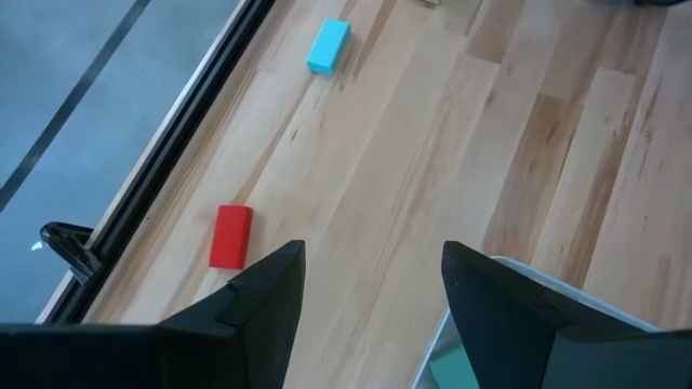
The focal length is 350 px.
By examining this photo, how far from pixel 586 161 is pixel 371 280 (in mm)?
229

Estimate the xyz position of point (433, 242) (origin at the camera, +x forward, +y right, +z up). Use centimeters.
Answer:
(32.1, 7.8, -4.1)

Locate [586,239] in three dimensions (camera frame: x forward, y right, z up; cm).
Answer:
(30.5, 20.9, -3.7)

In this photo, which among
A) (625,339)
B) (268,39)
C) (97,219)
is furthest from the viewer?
(97,219)

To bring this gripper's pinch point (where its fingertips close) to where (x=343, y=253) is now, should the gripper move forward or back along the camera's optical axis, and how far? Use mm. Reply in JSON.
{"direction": "forward", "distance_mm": 219}

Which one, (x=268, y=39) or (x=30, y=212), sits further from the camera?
(x=30, y=212)

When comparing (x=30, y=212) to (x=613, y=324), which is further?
(x=30, y=212)

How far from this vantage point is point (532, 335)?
66mm

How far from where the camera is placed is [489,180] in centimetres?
33.1

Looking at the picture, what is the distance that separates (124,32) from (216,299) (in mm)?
2025

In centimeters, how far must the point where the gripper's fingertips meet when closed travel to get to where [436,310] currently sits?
22.0

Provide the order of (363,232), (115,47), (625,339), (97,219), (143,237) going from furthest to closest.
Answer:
(115,47) → (97,219) → (143,237) → (363,232) → (625,339)

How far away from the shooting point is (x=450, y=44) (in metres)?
0.38

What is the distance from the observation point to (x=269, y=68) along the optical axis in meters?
0.40

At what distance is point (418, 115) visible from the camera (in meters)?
0.36

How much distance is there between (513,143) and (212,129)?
314 mm

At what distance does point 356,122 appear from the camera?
0.37m

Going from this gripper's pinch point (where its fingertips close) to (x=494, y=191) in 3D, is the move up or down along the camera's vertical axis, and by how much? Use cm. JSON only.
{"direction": "up", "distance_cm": 2.5}

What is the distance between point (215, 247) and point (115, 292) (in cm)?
11.8

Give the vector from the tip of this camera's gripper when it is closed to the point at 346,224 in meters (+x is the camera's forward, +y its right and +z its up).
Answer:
(0.227, -0.012, -0.006)

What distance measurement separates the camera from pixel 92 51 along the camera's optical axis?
161.6 centimetres

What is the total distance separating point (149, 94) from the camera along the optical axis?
1.50 metres

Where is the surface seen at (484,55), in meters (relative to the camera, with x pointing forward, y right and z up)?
(0.369, 0.145, 0.151)

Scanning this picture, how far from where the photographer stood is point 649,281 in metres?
0.29

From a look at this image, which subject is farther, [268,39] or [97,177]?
[97,177]

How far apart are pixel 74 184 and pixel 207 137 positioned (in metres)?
1.42

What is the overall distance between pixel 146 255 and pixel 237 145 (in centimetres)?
14.5
